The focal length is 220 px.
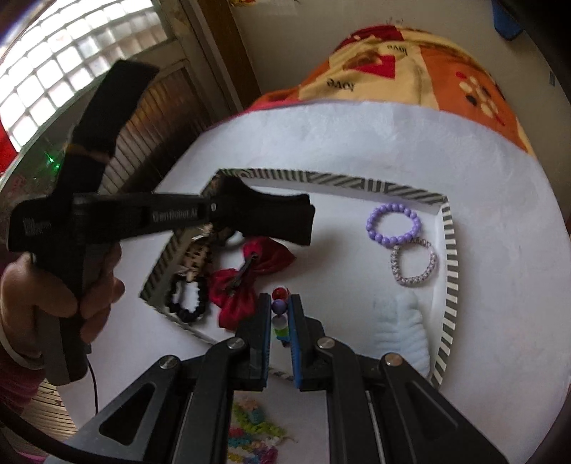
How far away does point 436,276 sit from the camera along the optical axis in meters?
0.19

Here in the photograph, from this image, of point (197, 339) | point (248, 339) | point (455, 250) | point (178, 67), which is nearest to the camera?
point (248, 339)

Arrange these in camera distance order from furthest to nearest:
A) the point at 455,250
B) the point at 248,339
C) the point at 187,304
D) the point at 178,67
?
the point at 178,67 → the point at 187,304 → the point at 455,250 → the point at 248,339

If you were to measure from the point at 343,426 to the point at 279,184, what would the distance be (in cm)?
29.6

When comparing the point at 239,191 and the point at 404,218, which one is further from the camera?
the point at 404,218

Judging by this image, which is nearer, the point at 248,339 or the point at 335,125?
the point at 248,339

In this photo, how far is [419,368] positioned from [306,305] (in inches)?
4.98

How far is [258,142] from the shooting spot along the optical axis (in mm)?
359

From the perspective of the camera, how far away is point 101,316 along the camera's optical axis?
0.11 meters

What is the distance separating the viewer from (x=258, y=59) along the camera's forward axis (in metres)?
0.55

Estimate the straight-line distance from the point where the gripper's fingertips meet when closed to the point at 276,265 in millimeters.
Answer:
105

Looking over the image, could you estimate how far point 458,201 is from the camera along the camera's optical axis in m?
0.22

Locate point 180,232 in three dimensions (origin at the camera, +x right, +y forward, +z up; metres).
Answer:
(-0.130, 0.277, 0.015)

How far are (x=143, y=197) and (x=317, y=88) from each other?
15.33 inches

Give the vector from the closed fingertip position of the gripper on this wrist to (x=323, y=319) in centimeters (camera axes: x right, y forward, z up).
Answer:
(4.6, 7.2, -3.8)

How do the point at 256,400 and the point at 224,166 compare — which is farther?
the point at 224,166

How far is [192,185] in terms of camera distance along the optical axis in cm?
37.5

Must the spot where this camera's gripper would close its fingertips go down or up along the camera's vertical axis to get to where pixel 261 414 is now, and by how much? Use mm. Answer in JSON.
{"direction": "down", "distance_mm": 122}

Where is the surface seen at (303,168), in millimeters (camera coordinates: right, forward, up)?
(42, 310, 111)

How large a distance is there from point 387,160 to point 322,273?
186 mm

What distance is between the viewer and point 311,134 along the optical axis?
31.9 centimetres

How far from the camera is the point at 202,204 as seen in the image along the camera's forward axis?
112 millimetres

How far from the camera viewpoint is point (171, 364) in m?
0.06

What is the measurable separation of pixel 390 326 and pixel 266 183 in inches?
9.78

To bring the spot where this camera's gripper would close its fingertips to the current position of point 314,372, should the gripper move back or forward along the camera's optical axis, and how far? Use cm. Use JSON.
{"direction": "back", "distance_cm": 6.2}

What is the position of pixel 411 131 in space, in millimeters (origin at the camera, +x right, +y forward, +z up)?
(203, 248, 167)

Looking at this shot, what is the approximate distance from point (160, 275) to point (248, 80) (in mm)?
704
